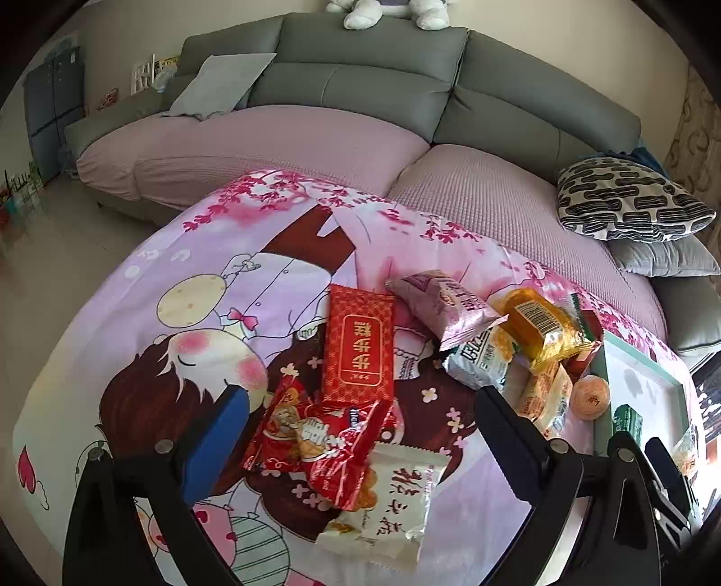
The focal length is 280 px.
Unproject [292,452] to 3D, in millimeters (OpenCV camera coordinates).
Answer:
(-40, 86, 148)

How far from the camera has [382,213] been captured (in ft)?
1.15

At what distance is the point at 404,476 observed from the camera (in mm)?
151

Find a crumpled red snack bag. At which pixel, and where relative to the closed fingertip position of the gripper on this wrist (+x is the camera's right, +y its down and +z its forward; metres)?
(315, 442), offset (-0.024, 0.037, 0.007)

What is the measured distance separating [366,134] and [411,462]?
725mm

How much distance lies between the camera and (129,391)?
0.16 meters

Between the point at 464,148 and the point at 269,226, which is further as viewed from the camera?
the point at 464,148

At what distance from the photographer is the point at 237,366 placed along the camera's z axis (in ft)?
0.64

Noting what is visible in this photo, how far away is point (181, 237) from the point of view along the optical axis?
259 mm

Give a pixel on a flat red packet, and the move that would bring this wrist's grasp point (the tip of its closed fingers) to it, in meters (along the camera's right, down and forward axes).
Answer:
(358, 345), offset (-0.001, -0.008, 0.085)

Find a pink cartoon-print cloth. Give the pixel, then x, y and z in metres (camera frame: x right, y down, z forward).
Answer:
[225,280], at (-0.123, -0.028, 0.232)

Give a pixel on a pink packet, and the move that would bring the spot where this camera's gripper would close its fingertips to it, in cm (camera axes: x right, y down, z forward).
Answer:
(444,304), offset (6.4, -3.9, 7.1)

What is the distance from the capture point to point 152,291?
21.1 cm

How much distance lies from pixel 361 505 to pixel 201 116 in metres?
1.19

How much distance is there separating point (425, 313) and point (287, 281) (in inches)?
4.85

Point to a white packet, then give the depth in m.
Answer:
[387, 509], 0.137 m

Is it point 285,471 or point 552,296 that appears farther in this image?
point 552,296

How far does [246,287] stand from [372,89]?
88.6 cm

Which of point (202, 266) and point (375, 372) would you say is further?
point (202, 266)

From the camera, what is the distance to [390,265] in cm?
28.4

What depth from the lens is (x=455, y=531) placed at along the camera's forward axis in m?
0.14

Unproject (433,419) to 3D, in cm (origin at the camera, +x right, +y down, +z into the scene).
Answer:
(5.6, 8.3, 19.5)
